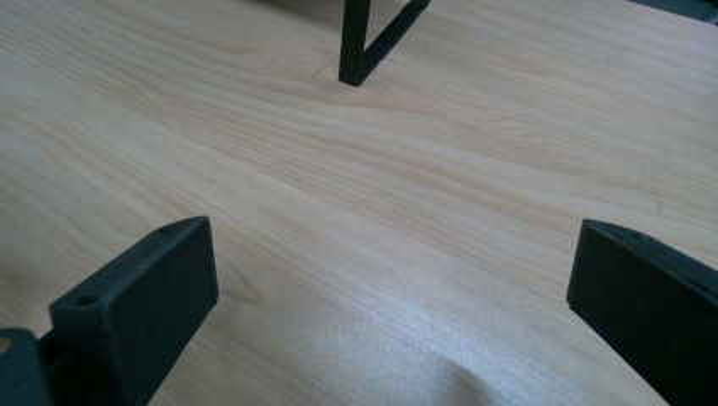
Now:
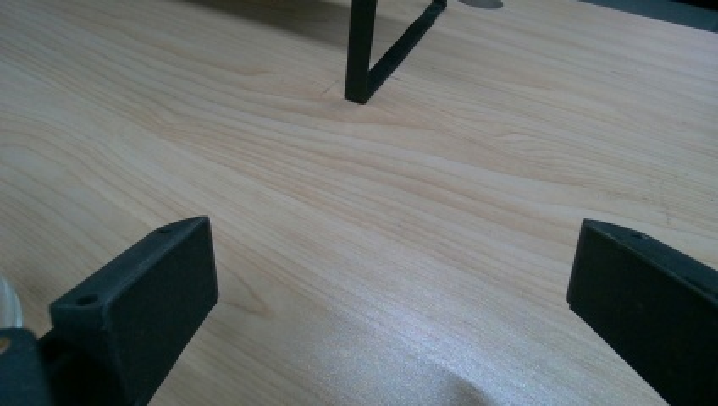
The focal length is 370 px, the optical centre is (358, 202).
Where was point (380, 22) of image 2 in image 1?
[375, 2]
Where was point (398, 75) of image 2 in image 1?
[393, 57]
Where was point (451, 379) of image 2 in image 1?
[448, 367]
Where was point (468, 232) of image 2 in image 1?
[464, 219]
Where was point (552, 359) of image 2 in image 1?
[548, 346]
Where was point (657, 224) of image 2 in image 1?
[650, 212]
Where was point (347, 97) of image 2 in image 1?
[341, 78]
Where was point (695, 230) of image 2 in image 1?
[685, 219]
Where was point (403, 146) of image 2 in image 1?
[399, 130]
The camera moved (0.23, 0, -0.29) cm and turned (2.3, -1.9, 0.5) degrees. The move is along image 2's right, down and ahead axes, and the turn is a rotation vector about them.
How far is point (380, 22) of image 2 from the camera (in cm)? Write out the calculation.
In image 1: (375, 2)
Lens distortion: small
Without the rotation = (375, 2) rotated by (-2.3, 1.9, -0.5) degrees = (385, 20)
Disparity in x = 385 − 380 = 5 px, too small to triangulate
Depth ≈ 22.5 cm
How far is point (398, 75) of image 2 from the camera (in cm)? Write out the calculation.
In image 1: (393, 57)
Lens distortion: small
Without the rotation = (393, 57) rotated by (-2.3, 1.9, -0.5) degrees = (404, 73)
Disparity in x = 404 − 398 = 6 px, too small to triangulate
Depth ≈ 18.1 cm
